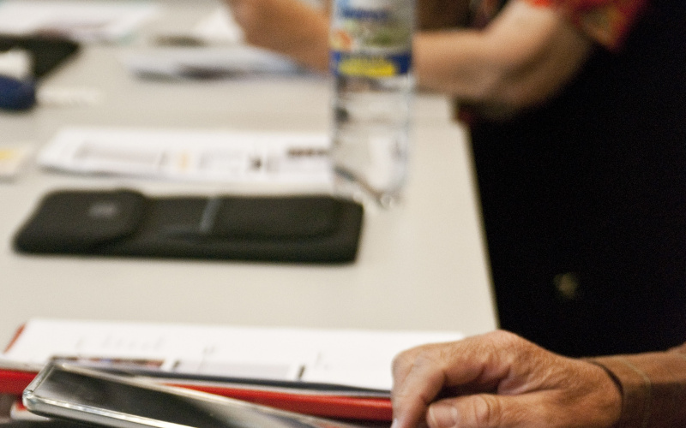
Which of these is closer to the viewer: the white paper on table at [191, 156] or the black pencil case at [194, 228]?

the black pencil case

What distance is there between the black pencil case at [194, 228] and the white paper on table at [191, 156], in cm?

about 14.1 cm

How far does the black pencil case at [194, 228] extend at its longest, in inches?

about 9.4 in

